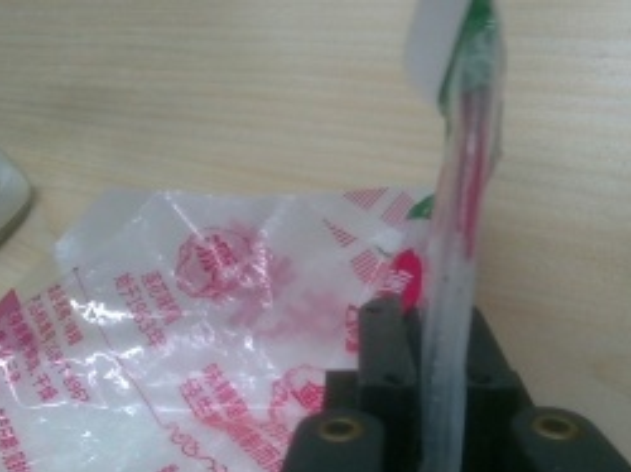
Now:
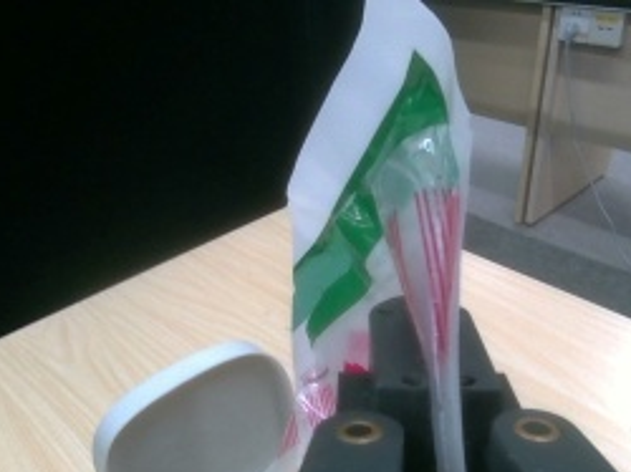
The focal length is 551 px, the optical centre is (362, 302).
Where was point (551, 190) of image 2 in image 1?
out of view
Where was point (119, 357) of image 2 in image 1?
out of view
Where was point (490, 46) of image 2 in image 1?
out of view
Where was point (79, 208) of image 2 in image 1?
out of view
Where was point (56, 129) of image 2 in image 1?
out of view
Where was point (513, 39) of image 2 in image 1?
out of view
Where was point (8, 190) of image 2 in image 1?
out of view
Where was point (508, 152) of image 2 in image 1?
out of view
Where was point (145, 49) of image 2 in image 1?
out of view
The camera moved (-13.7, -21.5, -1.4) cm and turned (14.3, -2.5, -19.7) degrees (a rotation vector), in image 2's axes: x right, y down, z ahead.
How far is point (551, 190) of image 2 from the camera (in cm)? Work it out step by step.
Match in image 1: out of view, so can't triangulate
Depth by eye ~ 195.2 cm
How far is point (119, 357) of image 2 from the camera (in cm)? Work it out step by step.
Match in image 1: out of view, so can't triangulate
Depth by eye ~ 46.6 cm
